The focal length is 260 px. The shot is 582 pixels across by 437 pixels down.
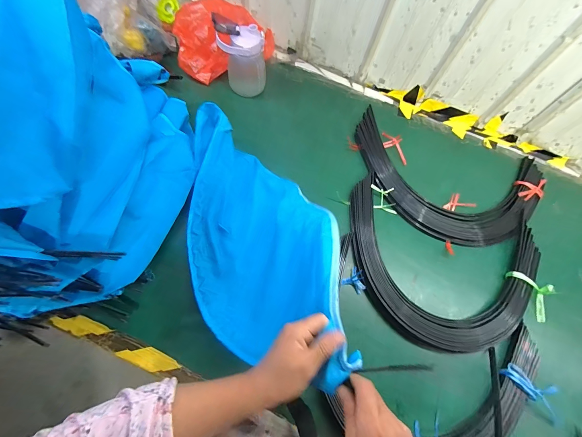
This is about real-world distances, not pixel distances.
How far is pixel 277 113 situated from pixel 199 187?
0.382 meters

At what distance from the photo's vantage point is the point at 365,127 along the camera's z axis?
2.664 ft

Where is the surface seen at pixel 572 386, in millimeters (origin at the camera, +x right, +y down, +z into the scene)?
(635, 379, 588)

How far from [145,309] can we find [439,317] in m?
0.685

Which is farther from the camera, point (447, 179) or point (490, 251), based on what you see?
point (447, 179)

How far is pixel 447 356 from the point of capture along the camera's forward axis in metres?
0.587

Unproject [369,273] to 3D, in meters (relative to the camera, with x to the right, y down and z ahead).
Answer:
(0.194, 0.137, 0.648)

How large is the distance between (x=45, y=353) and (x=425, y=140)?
1703 millimetres

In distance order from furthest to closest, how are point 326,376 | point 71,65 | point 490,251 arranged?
point 490,251 > point 71,65 > point 326,376

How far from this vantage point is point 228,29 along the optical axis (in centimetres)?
68.7

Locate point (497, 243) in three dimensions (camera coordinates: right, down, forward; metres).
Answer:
(0.564, 0.068, 0.710)

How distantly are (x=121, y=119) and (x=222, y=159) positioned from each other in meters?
0.220

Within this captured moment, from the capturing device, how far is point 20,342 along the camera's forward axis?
1.074m

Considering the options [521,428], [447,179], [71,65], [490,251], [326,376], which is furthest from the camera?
[447,179]

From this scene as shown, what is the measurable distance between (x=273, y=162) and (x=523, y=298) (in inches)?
28.94

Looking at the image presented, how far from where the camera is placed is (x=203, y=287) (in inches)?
22.88

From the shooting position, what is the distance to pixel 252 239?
596 mm

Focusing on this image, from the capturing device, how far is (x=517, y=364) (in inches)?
22.71

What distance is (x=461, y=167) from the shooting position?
0.811 metres

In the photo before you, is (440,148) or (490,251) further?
(440,148)

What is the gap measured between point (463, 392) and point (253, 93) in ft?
3.132

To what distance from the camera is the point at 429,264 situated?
68.3 cm

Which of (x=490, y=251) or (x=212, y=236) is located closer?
(x=212, y=236)
